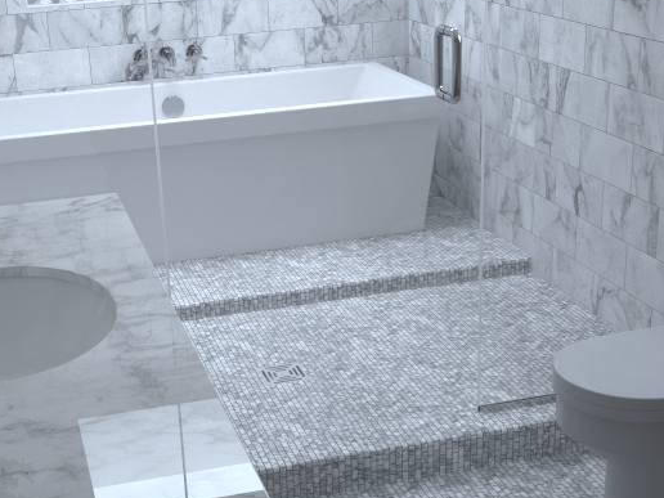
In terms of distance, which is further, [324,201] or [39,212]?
[324,201]

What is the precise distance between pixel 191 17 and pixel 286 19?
546 mm

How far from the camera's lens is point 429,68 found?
6632 millimetres

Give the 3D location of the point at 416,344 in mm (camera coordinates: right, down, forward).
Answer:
(381, 434, 5214)

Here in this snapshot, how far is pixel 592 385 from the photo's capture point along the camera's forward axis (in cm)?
252

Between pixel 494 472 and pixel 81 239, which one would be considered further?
pixel 494 472

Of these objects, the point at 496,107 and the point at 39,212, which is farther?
the point at 496,107

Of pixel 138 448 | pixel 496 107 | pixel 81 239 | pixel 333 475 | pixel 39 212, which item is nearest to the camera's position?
pixel 138 448

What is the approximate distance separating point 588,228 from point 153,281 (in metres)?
4.08

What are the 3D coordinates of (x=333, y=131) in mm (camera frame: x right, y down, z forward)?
(7, -595, 5853)

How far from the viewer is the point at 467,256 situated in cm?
588

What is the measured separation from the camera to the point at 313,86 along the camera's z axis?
6.54 m

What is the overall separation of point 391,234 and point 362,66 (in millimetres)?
1178

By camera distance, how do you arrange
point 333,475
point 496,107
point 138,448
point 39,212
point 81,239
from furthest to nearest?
point 496,107 > point 333,475 > point 39,212 > point 81,239 > point 138,448

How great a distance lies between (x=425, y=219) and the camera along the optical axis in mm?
6244

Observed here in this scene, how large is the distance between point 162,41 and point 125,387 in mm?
5051

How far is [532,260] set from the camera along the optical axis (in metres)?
6.01

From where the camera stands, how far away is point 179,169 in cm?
566

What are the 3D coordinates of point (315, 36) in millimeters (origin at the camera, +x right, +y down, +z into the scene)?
(-96, -1219, 6618)

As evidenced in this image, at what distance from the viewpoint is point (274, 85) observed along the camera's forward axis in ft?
21.3

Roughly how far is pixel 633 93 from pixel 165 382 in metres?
4.48

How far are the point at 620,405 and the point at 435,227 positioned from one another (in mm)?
3725

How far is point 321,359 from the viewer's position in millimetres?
5011
